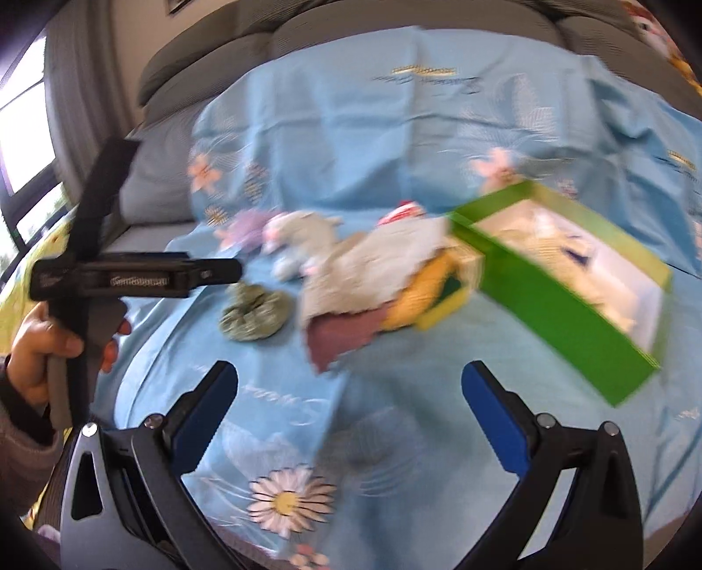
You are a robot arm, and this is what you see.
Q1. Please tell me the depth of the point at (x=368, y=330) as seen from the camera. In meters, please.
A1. ~0.239 meters

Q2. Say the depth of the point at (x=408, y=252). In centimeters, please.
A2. ~24.2 centimeters

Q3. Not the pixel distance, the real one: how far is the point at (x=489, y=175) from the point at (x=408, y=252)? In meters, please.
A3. ~0.216 meters

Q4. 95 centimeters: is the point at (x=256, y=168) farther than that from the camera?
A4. No

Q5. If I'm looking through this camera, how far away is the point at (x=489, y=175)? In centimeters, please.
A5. ~33.0 centimeters

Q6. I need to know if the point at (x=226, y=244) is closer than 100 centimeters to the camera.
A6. Yes

